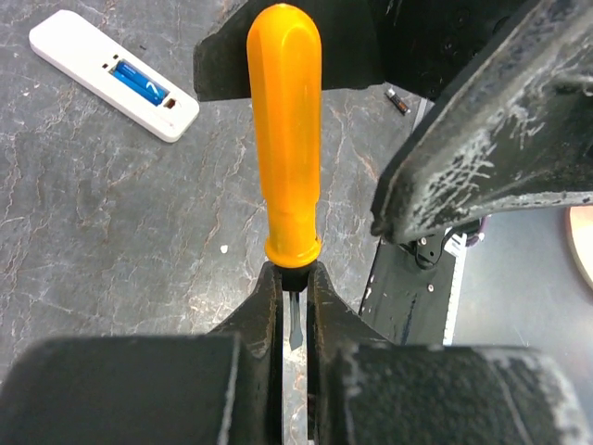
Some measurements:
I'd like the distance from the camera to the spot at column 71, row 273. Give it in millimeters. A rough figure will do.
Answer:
~256 mm
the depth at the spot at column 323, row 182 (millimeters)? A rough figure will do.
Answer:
~394 mm
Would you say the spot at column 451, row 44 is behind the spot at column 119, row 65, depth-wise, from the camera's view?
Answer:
No
